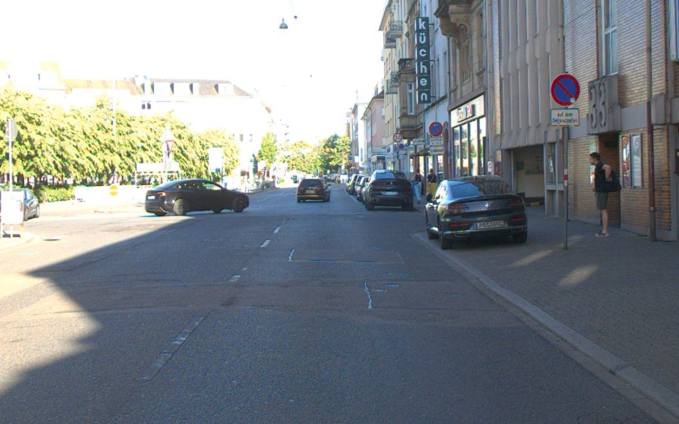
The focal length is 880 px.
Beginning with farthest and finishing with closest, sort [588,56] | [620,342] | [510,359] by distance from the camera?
[588,56] → [620,342] → [510,359]

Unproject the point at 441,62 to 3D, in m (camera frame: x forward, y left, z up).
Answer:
(48.20, -5.61, 7.86)

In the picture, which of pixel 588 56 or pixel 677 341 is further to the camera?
pixel 588 56

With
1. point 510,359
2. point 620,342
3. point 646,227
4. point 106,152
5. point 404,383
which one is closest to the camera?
point 404,383

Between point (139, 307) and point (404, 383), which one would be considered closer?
point (404, 383)

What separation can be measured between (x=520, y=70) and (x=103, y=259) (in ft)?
52.1

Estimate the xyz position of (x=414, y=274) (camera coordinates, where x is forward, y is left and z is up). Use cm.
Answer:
(1435, -121, -97)

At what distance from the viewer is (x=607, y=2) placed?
20.8 meters

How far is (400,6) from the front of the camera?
73229mm

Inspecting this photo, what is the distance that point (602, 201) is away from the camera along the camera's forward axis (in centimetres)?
1849

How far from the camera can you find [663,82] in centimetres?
1693

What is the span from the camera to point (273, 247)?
19.2 m

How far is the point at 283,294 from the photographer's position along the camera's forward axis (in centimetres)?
1166

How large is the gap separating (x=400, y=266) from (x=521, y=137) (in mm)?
14365

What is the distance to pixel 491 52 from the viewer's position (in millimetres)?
33975

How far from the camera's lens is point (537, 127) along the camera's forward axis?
26130 millimetres

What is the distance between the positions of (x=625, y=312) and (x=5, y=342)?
654 centimetres

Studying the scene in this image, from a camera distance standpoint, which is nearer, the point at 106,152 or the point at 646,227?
the point at 646,227

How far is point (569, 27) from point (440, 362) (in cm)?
1749

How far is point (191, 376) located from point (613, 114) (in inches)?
577

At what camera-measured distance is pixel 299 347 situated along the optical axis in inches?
320

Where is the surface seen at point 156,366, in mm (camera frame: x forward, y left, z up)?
(7196, 1470, -1185)

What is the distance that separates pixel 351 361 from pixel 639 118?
12.7m
